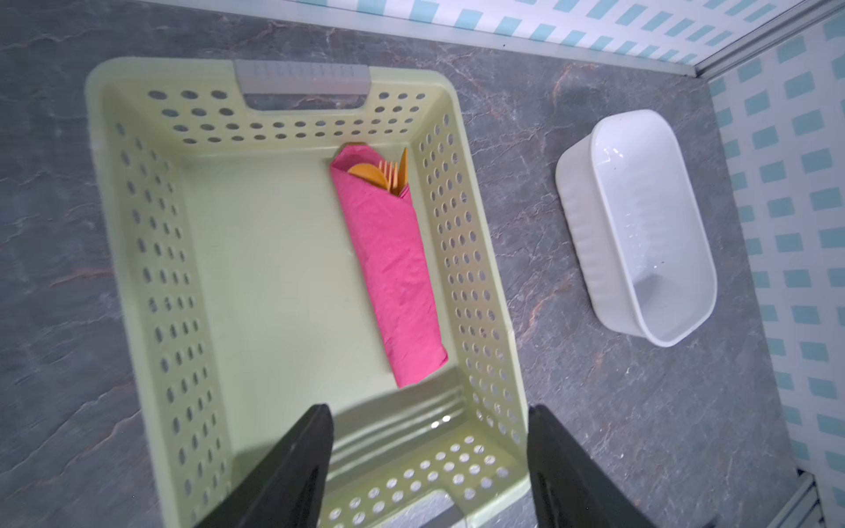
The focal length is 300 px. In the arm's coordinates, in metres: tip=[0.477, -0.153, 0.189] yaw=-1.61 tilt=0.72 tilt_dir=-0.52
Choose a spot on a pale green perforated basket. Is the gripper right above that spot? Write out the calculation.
Pale green perforated basket: pixel (137, 237)
Spot straight below the gripper: (348, 352)
Gap right in the image ~ -0.117 m
Gap up in the image ~ 0.068 m
Image right, in the arm's axes = (cos(yaw), sin(yaw)) = (cos(-1.61), sin(-1.61)) = (-0.039, -0.999)
Image up, in the arm's axes = (-sin(yaw), cos(yaw)) = (0.999, -0.039)
Move = gap right * image right + gap up * image up = -0.117 * (-0.039, -0.999) + 0.068 * (0.999, -0.039) = (0.072, 0.114) m
New position = tip + move = (0.477, -0.153) + (0.072, 0.114) = (0.549, -0.039) m
Distance to move = sqrt(0.072**2 + 0.114**2) = 0.135 m
Lined up (within 0.02 m)? 0.135 >= 0.02, so no
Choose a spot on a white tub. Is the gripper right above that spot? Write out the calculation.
White tub: pixel (593, 255)
Spot straight below the gripper: (348, 352)
Gap right in the image ~ 0.267 m
Gap up in the image ~ 0.088 m
Image right, in the arm's axes = (cos(yaw), sin(yaw)) = (cos(-1.61), sin(-1.61)) = (-0.039, -0.999)
Image up, in the arm's axes = (-sin(yaw), cos(yaw)) = (0.999, -0.039)
Move = gap right * image right + gap up * image up = 0.267 * (-0.039, -0.999) + 0.088 * (0.999, -0.039) = (0.077, -0.270) m
New position = tip + move = (0.477, -0.153) + (0.077, -0.270) = (0.554, -0.423) m
Distance to move = sqrt(0.077**2 + (-0.270)**2) = 0.281 m
Lined up (within 0.02 m)? 0.281 >= 0.02, so no
